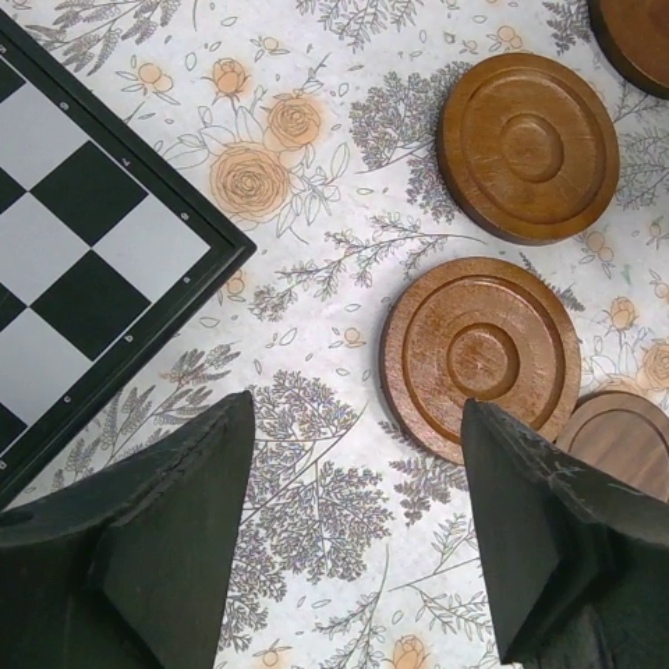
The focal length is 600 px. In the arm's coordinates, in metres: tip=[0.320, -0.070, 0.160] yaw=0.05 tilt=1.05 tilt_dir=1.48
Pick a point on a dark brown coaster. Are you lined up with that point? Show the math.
Dark brown coaster: at (526, 131)
Where the gripper would land, going straight down: (290, 428)
Error right in the image ≈ 0.127 m
Error up in the image ≈ 0.167 m
Image right, in the arm's axes = (cos(yaw), sin(yaw)) = (cos(0.05), sin(0.05)) = (0.999, 0.050)
Image up, in the arm's axes = (-sin(yaw), cos(yaw)) = (-0.050, 0.999)
Move = error right × image right + error up × image up = 0.127 × (0.999, 0.050) + 0.167 × (-0.050, 0.999) = (0.119, 0.173) m
Target = tip + move = (0.320, -0.070) + (0.119, 0.173) = (0.439, 0.103) m
Distance to move = √(0.119² + 0.173²) = 0.210 m
Lined up (within 0.02 m)? 0.210 ≥ 0.02, so no
